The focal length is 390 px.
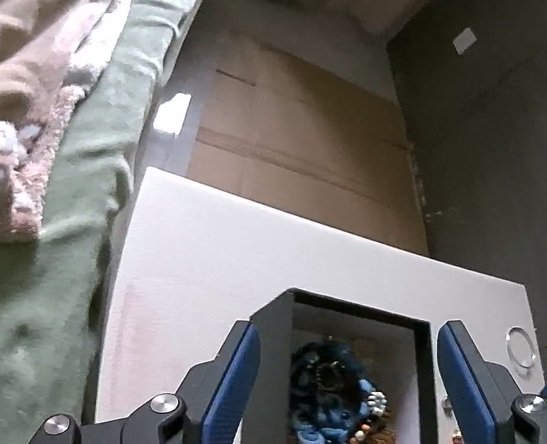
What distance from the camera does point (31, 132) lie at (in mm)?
210

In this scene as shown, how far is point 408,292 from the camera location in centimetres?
30.5

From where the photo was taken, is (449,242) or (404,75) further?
(404,75)

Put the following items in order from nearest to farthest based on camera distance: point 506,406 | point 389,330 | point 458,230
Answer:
point 506,406 → point 389,330 → point 458,230

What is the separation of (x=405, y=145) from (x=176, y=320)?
1.162 metres

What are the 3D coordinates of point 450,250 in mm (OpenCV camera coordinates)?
(459, 76, 934)

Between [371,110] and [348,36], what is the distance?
43.4 centimetres

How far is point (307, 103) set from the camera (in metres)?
1.083

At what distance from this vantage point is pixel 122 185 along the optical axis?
26.7cm

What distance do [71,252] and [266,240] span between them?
0.131 metres

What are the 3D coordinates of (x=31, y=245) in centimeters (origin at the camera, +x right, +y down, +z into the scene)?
(-14.3, 1.3, 19.4)

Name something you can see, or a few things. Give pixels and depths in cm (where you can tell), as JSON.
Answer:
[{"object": "white bench", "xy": [193, 269], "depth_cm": 23.3}, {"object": "bed", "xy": [29, 269], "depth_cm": 18.9}, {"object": "black box", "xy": [268, 426], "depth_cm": 16.7}, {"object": "blue braided bracelet", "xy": [325, 395]}]

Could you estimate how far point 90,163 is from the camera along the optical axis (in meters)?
0.243

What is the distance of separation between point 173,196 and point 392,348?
0.175m

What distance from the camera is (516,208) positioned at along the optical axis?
769 mm

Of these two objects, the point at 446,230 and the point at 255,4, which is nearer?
the point at 446,230

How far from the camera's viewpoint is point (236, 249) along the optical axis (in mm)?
254

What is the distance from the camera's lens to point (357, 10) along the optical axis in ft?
4.431
